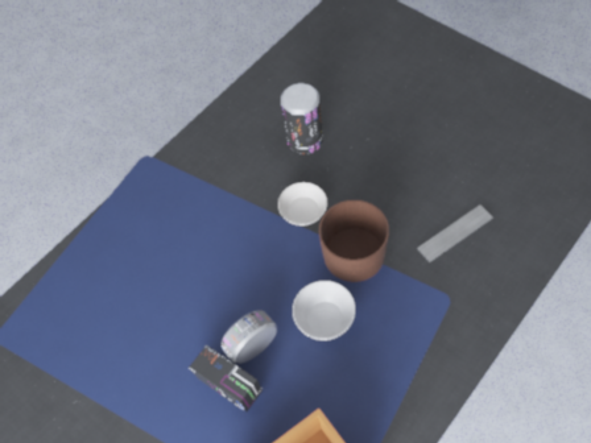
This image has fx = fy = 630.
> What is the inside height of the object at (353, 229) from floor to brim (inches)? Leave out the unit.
3.3
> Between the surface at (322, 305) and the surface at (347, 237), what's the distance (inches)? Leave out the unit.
5.2
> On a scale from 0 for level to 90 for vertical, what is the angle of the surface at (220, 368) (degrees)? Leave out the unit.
0
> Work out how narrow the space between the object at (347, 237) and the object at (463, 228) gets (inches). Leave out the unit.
2.2
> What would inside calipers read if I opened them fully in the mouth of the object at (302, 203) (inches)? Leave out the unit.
3.2
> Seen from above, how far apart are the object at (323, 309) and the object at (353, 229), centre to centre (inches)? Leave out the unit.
5.0
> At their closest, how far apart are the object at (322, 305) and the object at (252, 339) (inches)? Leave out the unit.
1.1
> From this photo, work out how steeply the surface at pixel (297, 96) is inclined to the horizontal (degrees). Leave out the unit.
0
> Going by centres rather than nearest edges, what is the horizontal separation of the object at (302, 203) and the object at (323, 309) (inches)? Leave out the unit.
8.3
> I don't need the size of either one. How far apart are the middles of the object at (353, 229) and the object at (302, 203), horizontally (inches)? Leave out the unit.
4.9
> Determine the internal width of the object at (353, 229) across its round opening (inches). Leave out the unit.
4.1
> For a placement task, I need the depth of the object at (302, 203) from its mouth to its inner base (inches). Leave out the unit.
0.8
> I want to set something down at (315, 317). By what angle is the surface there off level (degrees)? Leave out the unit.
1
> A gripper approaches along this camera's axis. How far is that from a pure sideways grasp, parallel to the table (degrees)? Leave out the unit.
60
